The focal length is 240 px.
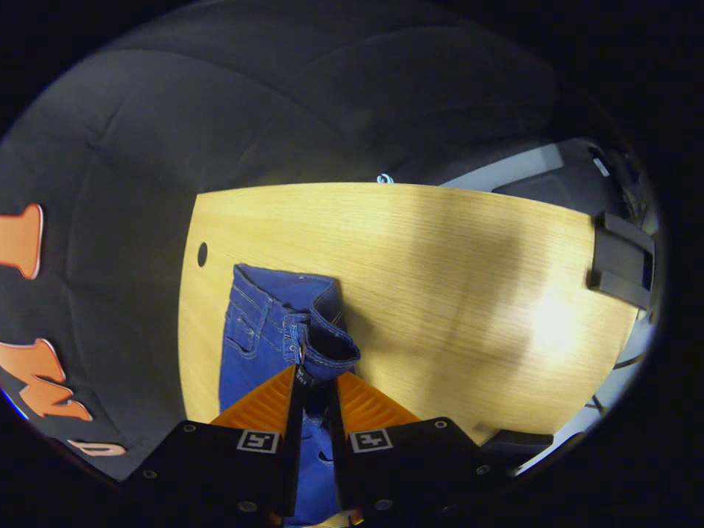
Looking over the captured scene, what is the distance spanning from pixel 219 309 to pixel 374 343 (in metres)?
0.30

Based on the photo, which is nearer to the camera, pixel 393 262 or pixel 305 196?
pixel 393 262

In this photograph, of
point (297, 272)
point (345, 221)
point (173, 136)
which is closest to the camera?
point (345, 221)

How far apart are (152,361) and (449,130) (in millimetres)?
1259

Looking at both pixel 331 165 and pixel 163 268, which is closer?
pixel 163 268

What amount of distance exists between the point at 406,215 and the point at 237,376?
328mm

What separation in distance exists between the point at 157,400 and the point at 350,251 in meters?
0.83

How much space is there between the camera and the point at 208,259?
0.40 meters

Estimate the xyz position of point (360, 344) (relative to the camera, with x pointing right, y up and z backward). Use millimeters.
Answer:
(10, -80, -197)

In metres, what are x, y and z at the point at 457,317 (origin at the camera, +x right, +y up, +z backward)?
(0.078, -0.042, -0.154)

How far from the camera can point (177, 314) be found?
51.5 centimetres

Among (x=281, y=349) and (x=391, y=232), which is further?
(x=281, y=349)

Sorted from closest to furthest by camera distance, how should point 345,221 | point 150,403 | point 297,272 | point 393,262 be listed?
point 393,262 → point 345,221 → point 297,272 → point 150,403

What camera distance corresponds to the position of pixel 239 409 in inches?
2.97

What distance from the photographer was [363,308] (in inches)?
7.86

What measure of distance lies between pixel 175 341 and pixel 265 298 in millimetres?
528

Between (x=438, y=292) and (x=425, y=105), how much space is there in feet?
2.31

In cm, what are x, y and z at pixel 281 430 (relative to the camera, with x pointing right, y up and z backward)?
(-2.3, -7.4, -6.6)

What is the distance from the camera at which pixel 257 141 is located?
19.24 inches

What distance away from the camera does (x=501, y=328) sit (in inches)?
5.25

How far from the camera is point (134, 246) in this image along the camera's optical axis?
1.207 feet

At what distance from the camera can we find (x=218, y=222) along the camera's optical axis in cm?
39.0

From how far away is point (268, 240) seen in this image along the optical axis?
287mm
